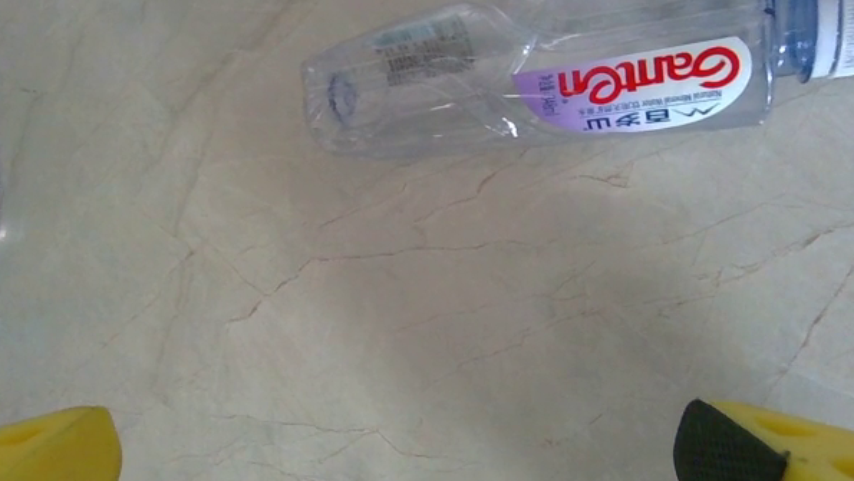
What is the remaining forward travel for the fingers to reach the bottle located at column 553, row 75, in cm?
About 10.7 cm.
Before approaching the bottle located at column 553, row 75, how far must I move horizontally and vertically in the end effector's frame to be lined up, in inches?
The sideways and vertical offset from the gripper's axis to the bottle located at column 553, row 75 is 1.9 in to the right and 1.4 in up.
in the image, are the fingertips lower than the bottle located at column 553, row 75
Yes.
